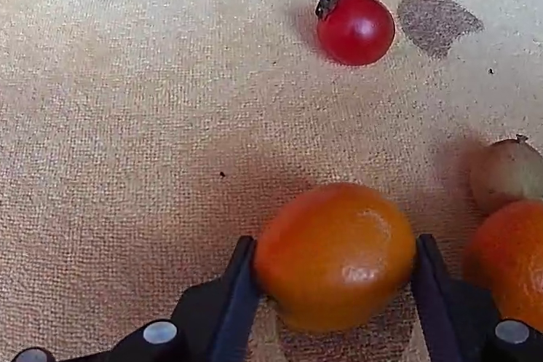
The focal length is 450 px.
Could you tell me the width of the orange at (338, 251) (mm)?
~37 mm
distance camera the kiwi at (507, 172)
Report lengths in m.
~0.130 m
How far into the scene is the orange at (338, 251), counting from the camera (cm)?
~9.8 cm
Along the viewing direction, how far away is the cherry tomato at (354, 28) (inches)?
~6.4 in
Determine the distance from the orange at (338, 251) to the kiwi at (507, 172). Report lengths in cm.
~6.3 cm
